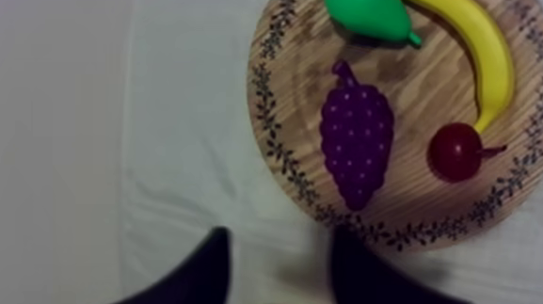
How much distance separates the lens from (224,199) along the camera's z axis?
0.437 m

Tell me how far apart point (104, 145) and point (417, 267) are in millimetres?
442

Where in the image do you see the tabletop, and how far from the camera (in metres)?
(69, 126), 0.436 metres

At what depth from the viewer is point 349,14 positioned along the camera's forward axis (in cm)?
29.8

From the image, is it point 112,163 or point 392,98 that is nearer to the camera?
point 392,98

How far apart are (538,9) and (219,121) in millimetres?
373

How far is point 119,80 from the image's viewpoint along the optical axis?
49.7 centimetres

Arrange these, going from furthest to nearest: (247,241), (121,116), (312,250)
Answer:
(121,116) → (247,241) → (312,250)

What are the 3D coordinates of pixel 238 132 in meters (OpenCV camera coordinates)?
(-0.038, -0.023, 0.421)

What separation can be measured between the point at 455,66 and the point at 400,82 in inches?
2.30

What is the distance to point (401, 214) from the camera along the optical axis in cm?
33.7

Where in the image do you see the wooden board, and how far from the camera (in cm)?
(279,126), 38.7 cm

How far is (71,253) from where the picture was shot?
18.05 inches

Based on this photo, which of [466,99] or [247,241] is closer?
[466,99]

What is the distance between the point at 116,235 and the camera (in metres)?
0.532

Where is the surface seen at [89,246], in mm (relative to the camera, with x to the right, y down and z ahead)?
(-274, 140, 488)

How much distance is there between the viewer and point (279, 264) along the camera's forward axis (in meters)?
0.409

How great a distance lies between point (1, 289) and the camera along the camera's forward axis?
0.356 meters

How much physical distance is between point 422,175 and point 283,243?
172mm
